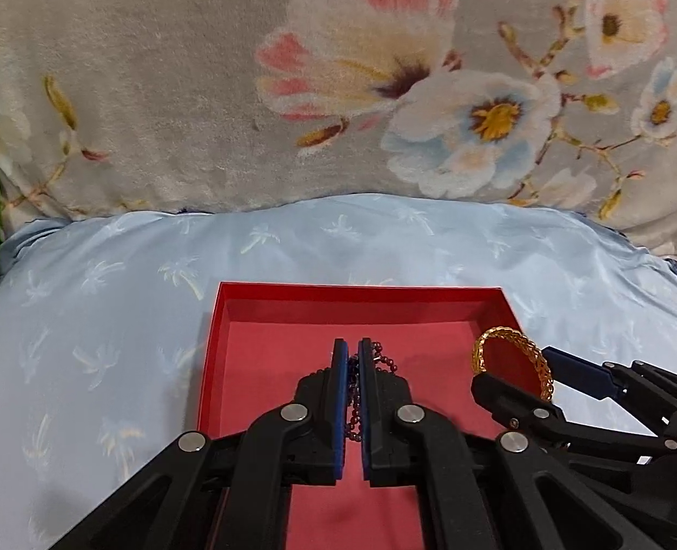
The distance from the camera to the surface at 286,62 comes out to 24.5 cm.
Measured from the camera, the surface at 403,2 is 20.3 cm away.
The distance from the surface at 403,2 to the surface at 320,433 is 29.9 cm.
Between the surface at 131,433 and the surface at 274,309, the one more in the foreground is the surface at 131,433.
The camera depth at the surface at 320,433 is 7.5 cm.
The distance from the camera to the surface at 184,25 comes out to 19.5 cm.
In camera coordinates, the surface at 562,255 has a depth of 35.1 cm.
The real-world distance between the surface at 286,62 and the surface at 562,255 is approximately 38.1 cm.
